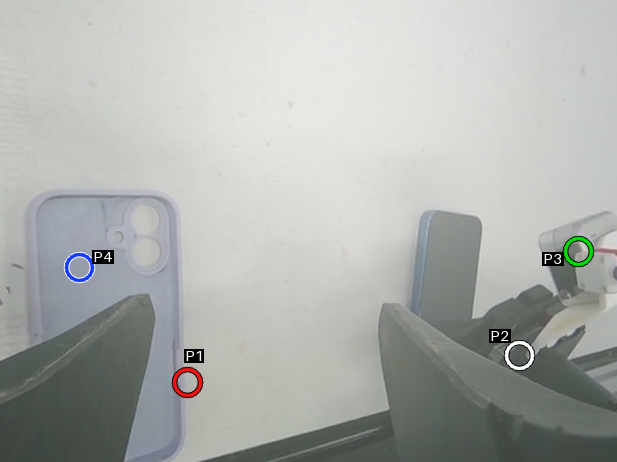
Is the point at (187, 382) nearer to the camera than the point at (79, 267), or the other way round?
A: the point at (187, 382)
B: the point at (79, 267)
B
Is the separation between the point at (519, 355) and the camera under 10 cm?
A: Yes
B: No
B
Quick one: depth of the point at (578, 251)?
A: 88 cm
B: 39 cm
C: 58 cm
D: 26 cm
D
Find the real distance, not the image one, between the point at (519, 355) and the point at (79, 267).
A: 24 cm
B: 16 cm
A
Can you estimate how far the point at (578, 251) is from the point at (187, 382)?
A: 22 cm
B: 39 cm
A
